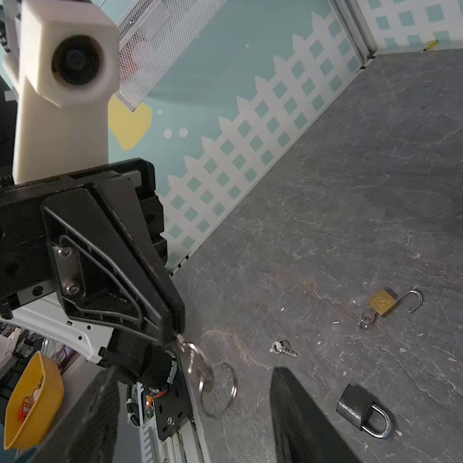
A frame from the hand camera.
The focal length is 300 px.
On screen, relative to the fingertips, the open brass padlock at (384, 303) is higher.
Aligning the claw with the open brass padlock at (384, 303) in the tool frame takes 0.231 m to the right and 0.160 m down.
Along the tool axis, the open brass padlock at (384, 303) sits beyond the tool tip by 0.217 m.
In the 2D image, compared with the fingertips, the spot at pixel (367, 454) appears lower.
